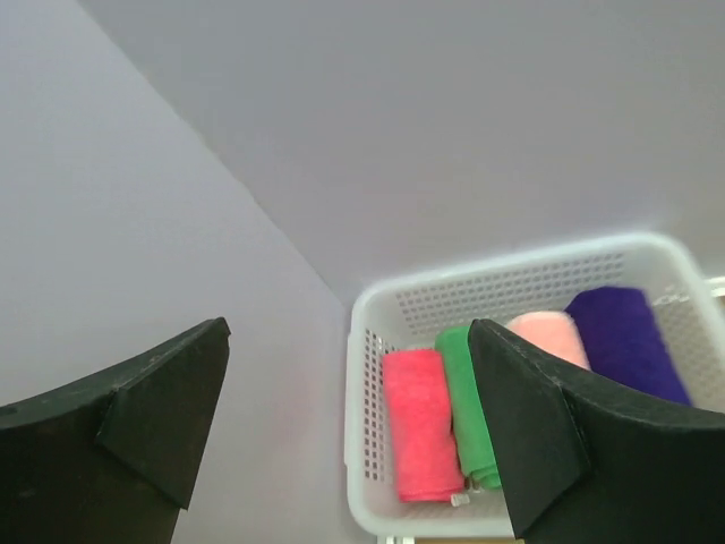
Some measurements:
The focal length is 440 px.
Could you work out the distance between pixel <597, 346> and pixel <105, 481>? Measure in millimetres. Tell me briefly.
Somewhere around 455 mm.
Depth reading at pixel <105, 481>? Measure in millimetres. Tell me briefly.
80 mm.
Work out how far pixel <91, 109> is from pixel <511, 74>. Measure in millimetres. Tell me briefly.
Close to 264 mm.
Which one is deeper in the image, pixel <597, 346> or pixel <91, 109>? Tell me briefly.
pixel <597, 346>
